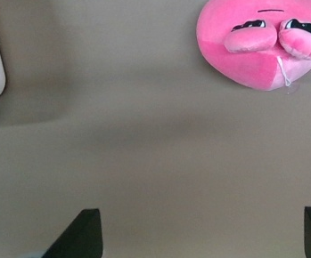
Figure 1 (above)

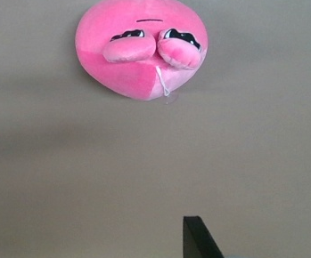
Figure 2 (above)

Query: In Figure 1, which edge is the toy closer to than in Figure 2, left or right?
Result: Right.
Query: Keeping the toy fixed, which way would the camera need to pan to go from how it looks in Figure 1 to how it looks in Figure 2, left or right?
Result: Right.
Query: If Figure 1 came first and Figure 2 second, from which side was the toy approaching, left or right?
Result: Right.
